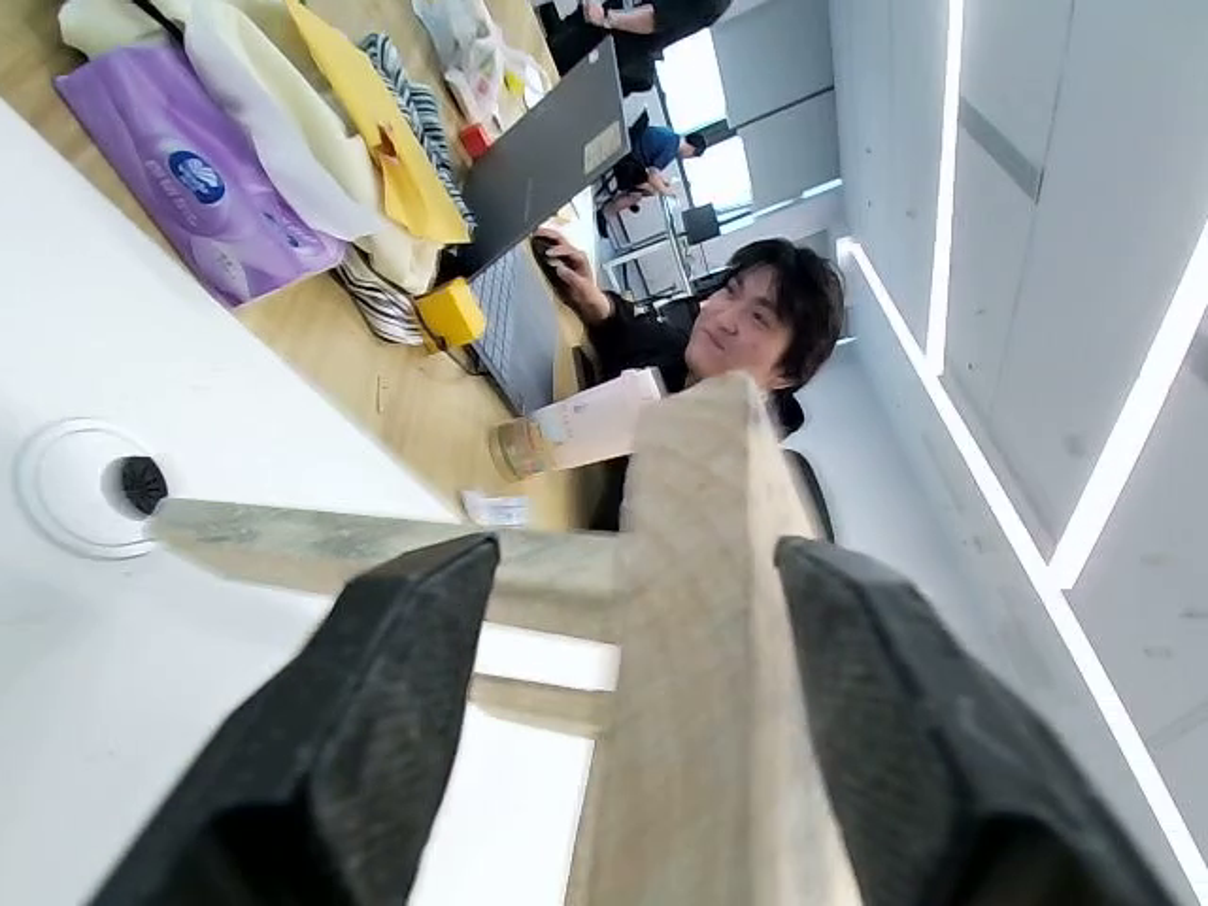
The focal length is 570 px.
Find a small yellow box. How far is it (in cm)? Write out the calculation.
Position in the image: (450, 312)
Endpoints: (427, 329), (478, 304)
Size in the image = √((478 − 427)² + (329 − 304)²) = 57 px
True size ≈ 5.0 cm
Depth = focal length × true size ÷ size in the image = 570 × 5.0 ÷ 57 = 50.0 cm
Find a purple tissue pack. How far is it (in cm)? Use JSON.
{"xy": [180, 180], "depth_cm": 28.1}
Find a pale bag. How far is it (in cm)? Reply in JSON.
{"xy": [284, 112], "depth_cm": 30.2}
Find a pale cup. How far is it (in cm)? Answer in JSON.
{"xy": [574, 427], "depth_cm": 57.8}
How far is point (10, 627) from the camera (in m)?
0.194
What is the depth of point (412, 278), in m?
0.453
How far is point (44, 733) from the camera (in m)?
0.195
